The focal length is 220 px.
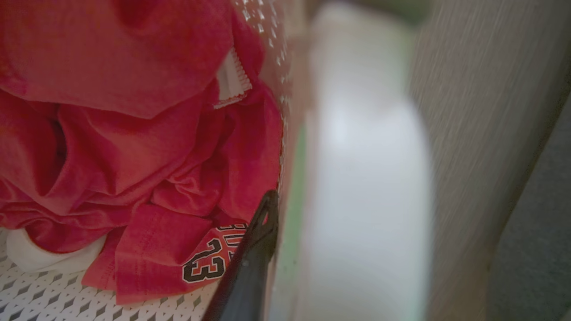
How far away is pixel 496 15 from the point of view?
14.9 cm

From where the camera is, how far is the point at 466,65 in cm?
16.1

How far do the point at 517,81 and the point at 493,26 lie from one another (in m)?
0.046

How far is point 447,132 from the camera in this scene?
175mm

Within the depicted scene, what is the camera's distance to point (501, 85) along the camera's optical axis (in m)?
0.159

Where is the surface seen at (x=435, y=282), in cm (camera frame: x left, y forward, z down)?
(-15.2, 20.8, 12.6)

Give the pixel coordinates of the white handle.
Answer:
(366, 156)

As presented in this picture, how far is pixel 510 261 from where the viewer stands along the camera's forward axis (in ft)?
0.603

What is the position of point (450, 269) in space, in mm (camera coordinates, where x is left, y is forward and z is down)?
(-162, 202, 110)

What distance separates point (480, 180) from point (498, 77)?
0.083 meters

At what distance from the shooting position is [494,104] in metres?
0.162

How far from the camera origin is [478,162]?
0.175 meters

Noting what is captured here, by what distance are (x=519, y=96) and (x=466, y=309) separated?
0.691ft

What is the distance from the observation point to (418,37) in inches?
6.50

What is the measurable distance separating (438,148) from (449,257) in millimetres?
109
